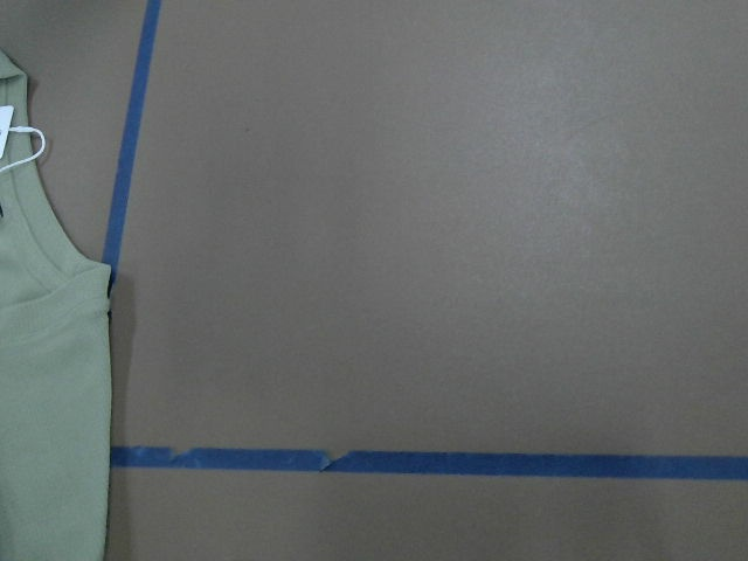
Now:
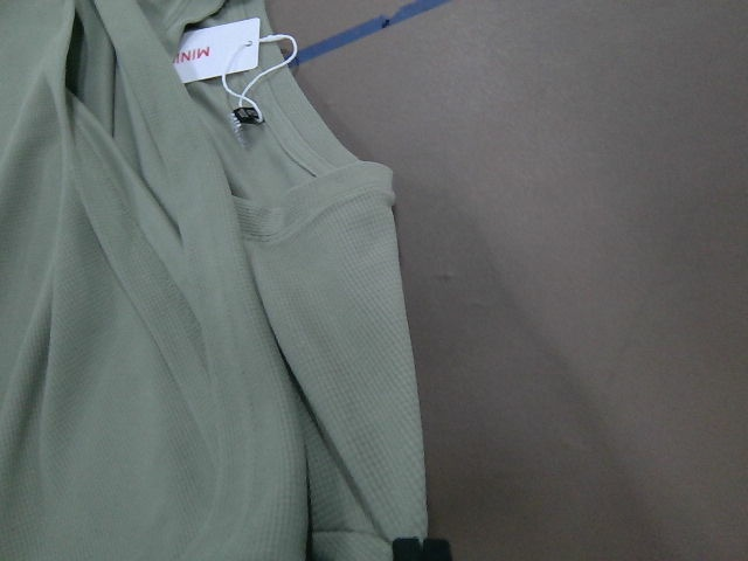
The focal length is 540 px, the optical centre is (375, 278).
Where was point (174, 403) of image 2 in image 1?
out of view
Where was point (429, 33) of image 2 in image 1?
[365, 515]
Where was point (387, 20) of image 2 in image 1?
[327, 467]
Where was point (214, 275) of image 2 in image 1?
out of view
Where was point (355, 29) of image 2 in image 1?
[289, 460]
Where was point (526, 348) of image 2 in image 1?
out of view
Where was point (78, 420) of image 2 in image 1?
out of view
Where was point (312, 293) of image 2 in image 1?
out of view
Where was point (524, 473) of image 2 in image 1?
out of view
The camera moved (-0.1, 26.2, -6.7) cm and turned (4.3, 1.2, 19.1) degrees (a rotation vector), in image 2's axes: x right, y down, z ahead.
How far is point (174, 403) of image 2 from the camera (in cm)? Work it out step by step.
Same point in image 1: out of view, so can't triangulate
Estimated depth ~ 26.0 cm
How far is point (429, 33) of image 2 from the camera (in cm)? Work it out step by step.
Same point in image 1: (365, 515)
Lens distortion: small
Corrected for the turn = (365, 515) rotated by (-4.3, -1.2, -19.1) degrees = (441, 556)
Disparity in y = 556 - 33 = 523 px
Pixels from centre = 556 - 278 = 278 px
Depth = (focal length * move down - pixels from centre * move ahead) / disparity = (540 * 26.2 - 278 * (-6.7)) / 523 = (14148 - (-1862.6)) / 523 = 16010.6 / 523 = 30.6 cm
